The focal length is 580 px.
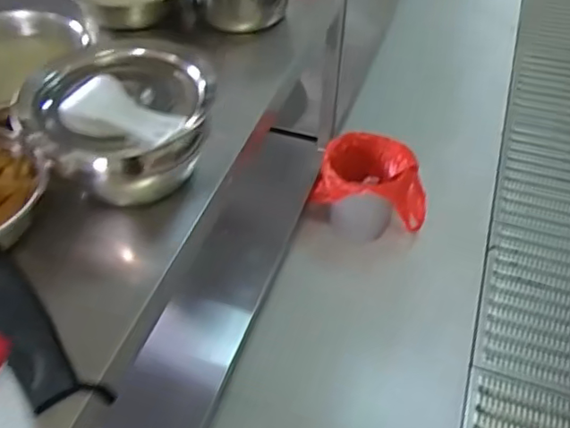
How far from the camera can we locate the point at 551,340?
163.4cm

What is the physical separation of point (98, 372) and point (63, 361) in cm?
6.1

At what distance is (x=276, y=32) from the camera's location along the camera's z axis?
1.324 metres

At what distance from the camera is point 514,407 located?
151.0cm

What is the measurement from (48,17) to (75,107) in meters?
0.290

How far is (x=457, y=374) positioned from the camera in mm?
1521

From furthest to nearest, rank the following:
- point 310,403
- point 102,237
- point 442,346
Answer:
point 442,346 > point 310,403 > point 102,237

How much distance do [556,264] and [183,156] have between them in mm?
1382

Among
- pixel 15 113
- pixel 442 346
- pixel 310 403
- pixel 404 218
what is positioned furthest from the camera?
pixel 404 218

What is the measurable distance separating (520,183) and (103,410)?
1.731m

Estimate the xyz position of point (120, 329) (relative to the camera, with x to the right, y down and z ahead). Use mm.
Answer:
(-216, 152, 748)

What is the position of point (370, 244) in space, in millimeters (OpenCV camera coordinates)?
(284, 104, 1946)

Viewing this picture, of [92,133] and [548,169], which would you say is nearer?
[92,133]

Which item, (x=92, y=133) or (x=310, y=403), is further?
(x=310, y=403)

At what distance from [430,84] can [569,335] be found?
3.969 feet

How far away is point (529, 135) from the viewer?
7.142 ft

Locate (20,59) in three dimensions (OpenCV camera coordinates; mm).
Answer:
(-509, -296, 1098)

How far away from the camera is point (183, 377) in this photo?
118.9cm

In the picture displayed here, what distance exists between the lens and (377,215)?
188.5 centimetres

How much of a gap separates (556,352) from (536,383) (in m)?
0.125

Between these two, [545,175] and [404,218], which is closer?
[404,218]

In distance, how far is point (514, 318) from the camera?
167.4 cm

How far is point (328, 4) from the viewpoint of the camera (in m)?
1.490
